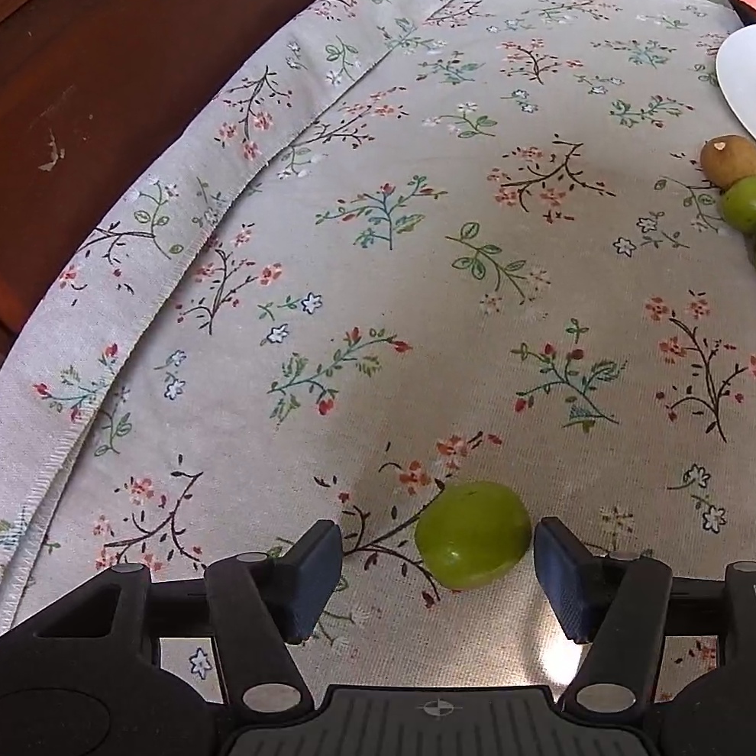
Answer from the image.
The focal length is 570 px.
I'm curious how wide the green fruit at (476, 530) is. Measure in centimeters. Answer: 3.0 centimeters
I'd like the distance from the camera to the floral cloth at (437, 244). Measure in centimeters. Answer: 23.1 centimeters
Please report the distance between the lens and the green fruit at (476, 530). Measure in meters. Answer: 0.141 meters
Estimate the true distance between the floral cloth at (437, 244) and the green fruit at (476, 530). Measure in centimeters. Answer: 13.2 centimeters
